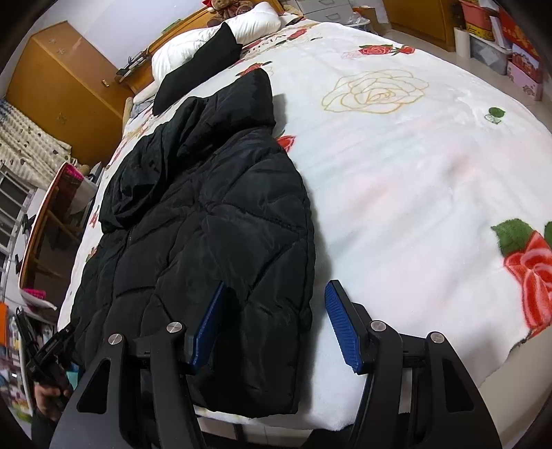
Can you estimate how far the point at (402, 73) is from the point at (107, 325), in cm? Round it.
about 57cm
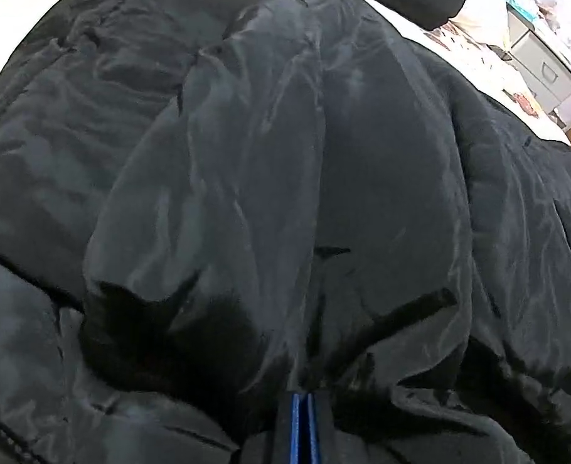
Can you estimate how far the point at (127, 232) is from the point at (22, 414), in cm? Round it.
about 5cm
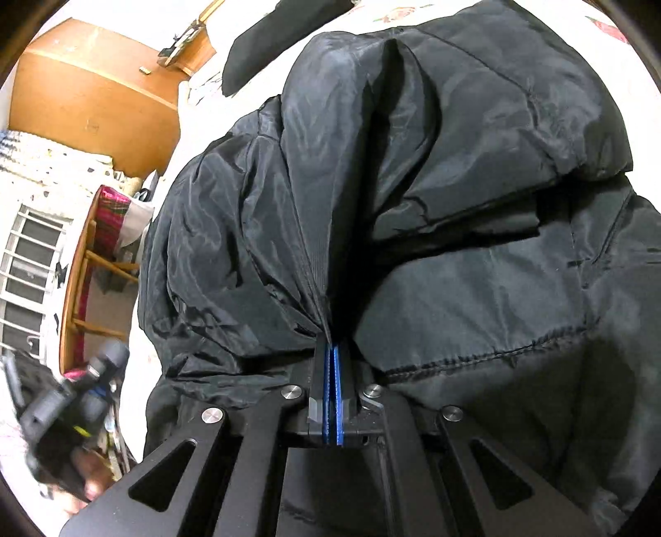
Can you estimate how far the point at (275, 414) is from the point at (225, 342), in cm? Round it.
about 8cm
